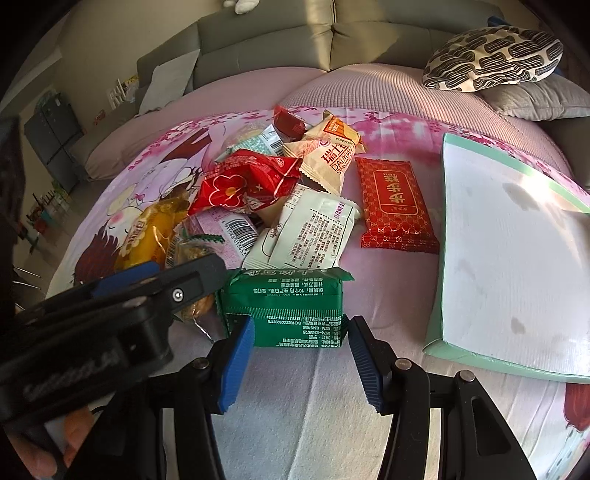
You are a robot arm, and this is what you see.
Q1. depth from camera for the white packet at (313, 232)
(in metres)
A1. 0.146 m

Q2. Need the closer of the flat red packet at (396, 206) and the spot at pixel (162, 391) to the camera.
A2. the spot at pixel (162, 391)

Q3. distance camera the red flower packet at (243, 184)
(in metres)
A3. 0.132 m

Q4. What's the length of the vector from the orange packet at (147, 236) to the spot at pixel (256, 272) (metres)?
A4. 0.115 m

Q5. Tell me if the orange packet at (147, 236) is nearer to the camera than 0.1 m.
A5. no

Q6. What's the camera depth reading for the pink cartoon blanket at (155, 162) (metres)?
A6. 0.304 m

